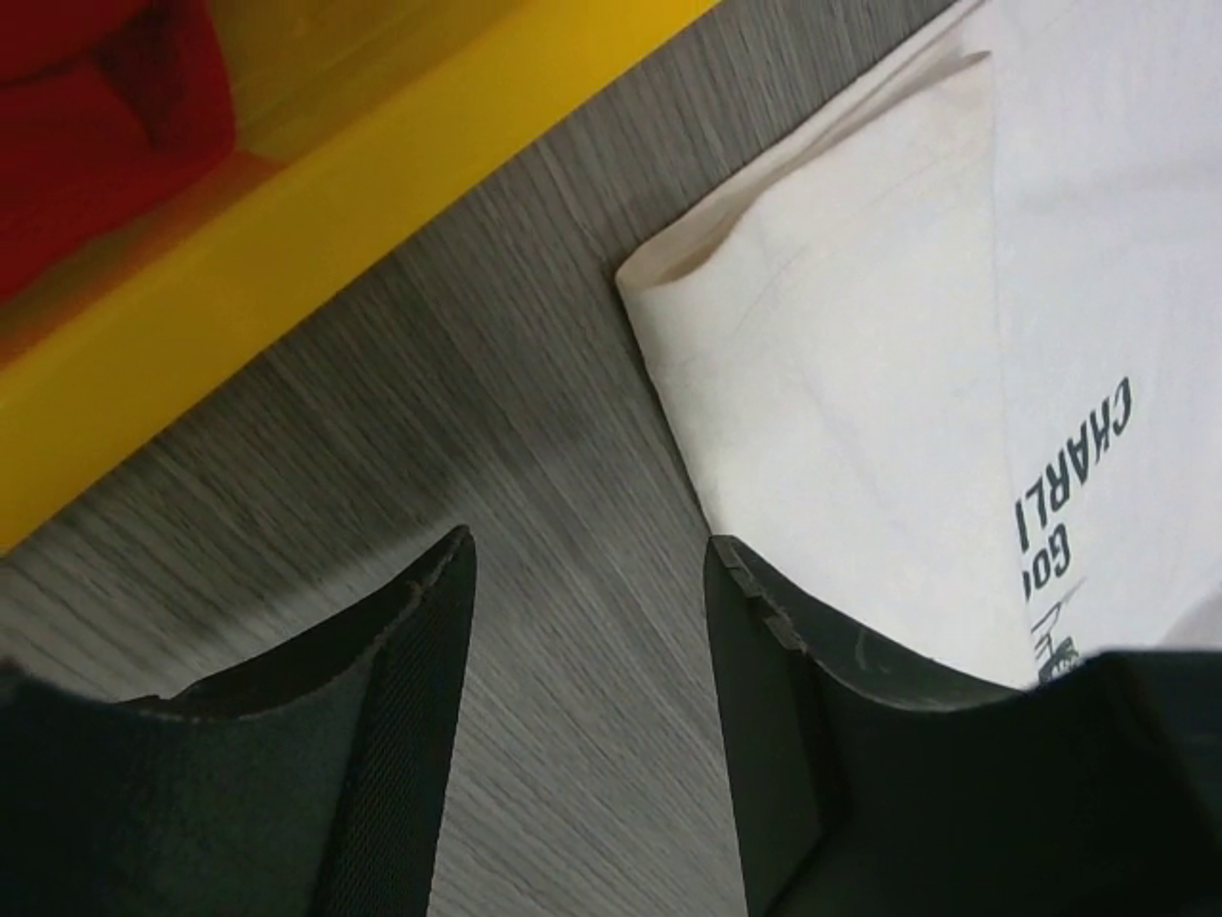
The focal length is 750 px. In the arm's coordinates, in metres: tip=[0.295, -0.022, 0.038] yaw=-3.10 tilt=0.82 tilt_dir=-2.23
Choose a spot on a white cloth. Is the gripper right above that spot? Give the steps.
White cloth: at (867, 430)
Spot straight below the gripper: (530, 516)
Error right in the image: about 0.115 m
Error up in the image: about 0.004 m
Image right, in the arm's axes = (cos(yaw), sin(yaw)) = (cos(-3.10), sin(-3.10)) = (-0.999, -0.042)
Image up, in the arm's axes = (-sin(yaw), cos(yaw)) = (0.042, -0.999)
Move = error right * image right + error up * image up = 0.115 * (-0.999, -0.042) + 0.004 * (0.042, -0.999) = (-0.115, -0.009) m
New position = tip + move = (0.295, -0.022) + (-0.115, -0.009) = (0.180, -0.031) m
Distance to move = sqrt((-0.115)^2 + (-0.009)^2) = 0.115 m
Lined up (within 0.02 m)? 0.115 >= 0.02, so no
